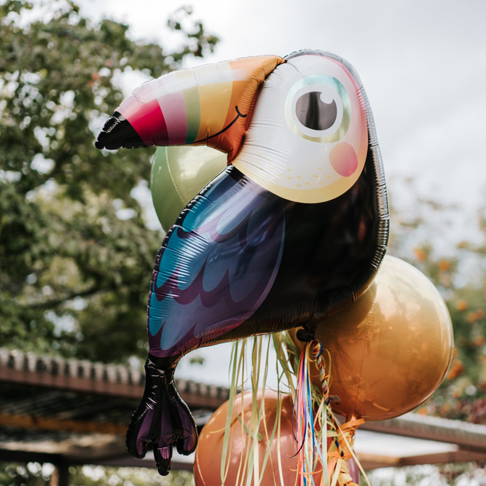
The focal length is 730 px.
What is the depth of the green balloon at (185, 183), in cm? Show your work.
Opposite edges: (225, 154), (160, 224)
Actual size ≈ 26.9 cm
Apparent size = √((225 - 160)² + (224 - 154)²) = 96 px
Distance = focal length · actual size / apparent size = 730 · 26.9 / 96 = 204.6 cm
